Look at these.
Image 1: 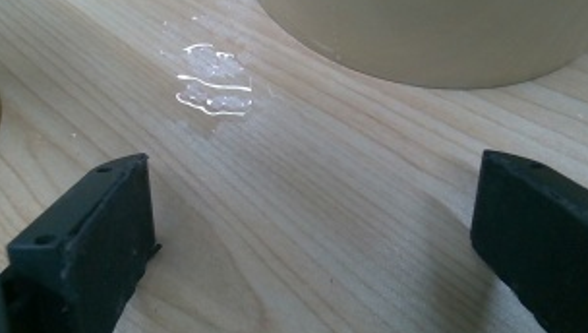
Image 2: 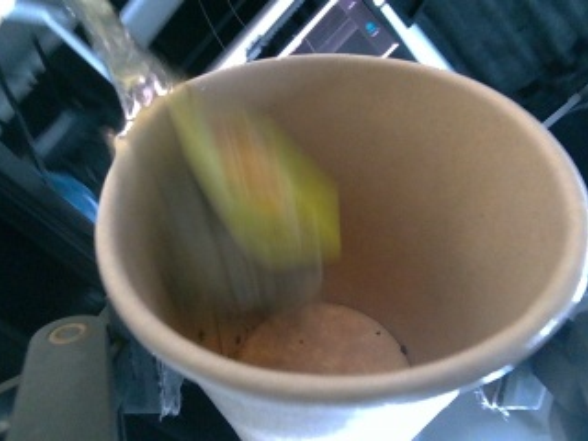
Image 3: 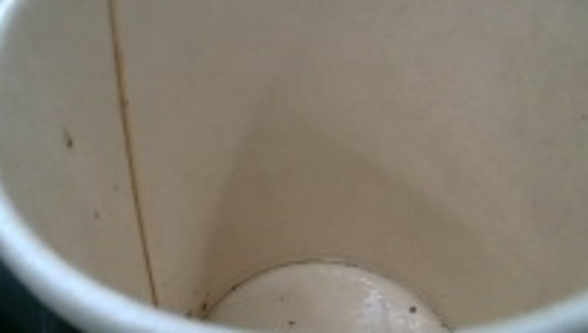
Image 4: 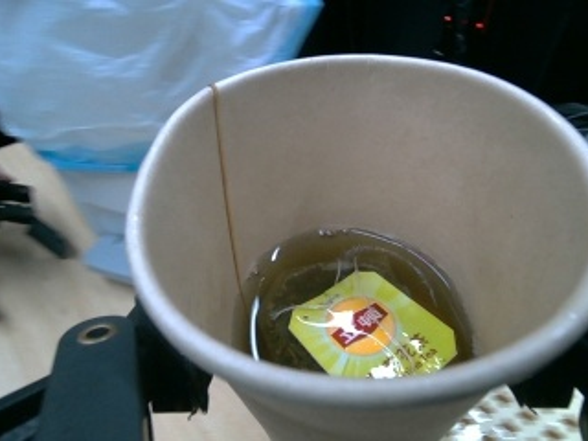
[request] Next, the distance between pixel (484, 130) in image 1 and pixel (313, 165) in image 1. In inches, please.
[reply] I'd say 1.9in.
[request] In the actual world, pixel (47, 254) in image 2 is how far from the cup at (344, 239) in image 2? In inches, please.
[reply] My estimate is 52.2in.
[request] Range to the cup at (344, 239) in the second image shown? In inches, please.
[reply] It's 5.8in away.
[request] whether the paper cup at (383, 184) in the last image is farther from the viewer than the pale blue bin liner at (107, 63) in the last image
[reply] No.
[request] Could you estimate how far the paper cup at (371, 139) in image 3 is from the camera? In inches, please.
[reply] Roughly 5.4in.
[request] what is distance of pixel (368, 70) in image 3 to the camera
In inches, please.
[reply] 4.8in.
